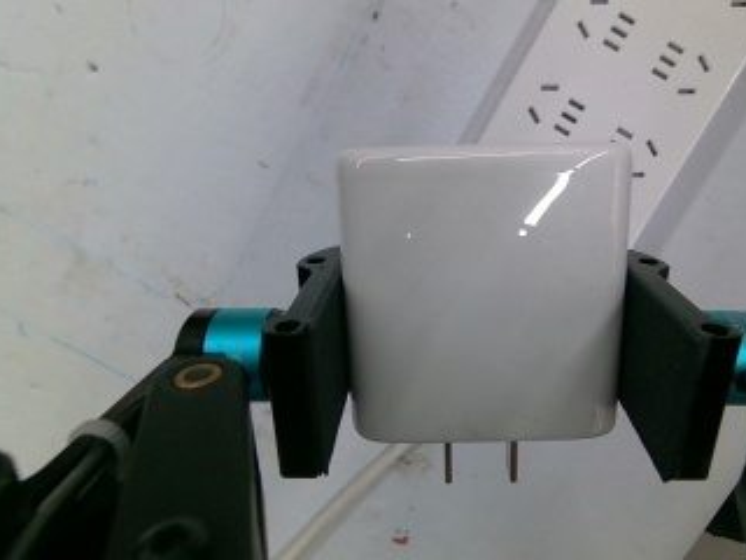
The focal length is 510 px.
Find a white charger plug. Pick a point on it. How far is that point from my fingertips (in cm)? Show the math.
Where the fingertips would meet: at (477, 309), depth ≈ 11.2 cm
White charger plug: at (483, 227), depth ≈ 8.6 cm
Ahead = object depth − fingertip depth = 8.6 − 11.2 = -2.6 cm
Right of the fingertips ≈ -0.1 cm
Down from the fingertips ≈ -1.5 cm
Distance = √(ahead² + right² + down²) = √((-2.6)² + (-0.1)² + (-1.5)²) = 3.0 cm
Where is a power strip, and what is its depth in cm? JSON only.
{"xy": [632, 66], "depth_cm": 22.2}
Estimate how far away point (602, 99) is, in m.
0.223
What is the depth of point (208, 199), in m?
0.265
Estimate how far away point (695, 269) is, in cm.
25.8
